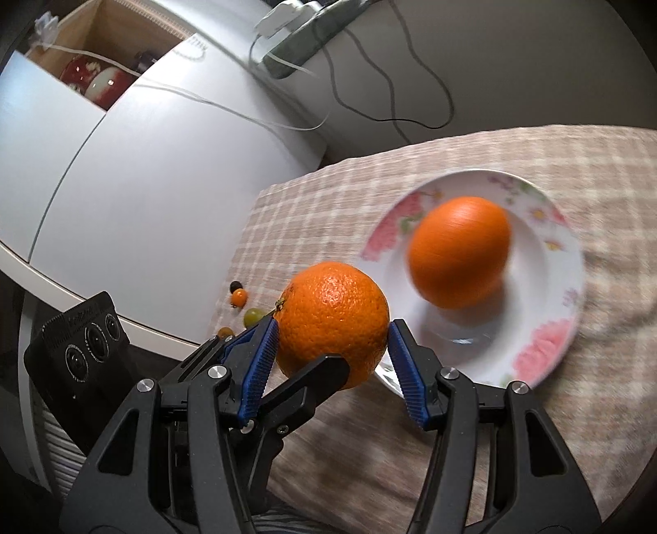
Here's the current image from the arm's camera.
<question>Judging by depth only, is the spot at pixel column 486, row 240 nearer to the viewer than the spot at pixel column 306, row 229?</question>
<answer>Yes.</answer>
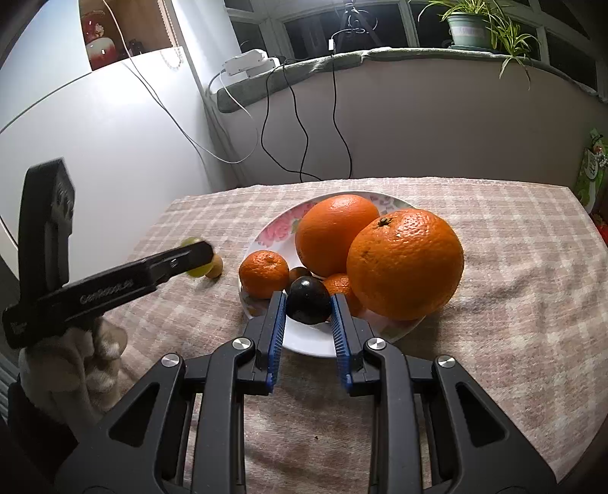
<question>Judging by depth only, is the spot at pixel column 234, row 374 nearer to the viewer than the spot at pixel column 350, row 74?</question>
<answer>Yes.</answer>
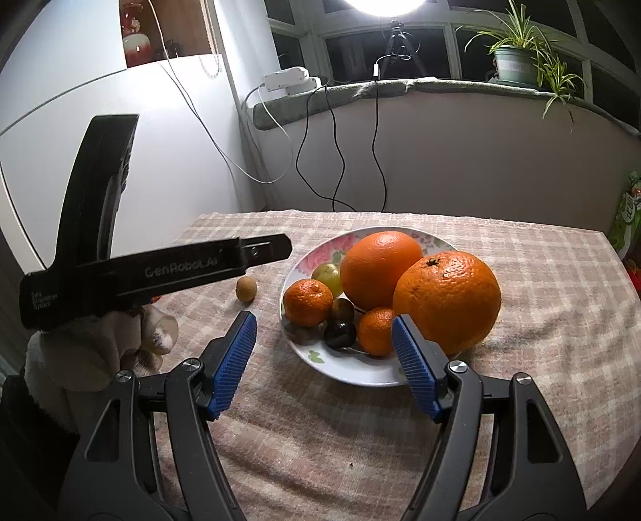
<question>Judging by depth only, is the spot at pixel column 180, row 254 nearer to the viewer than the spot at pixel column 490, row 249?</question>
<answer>Yes.</answer>
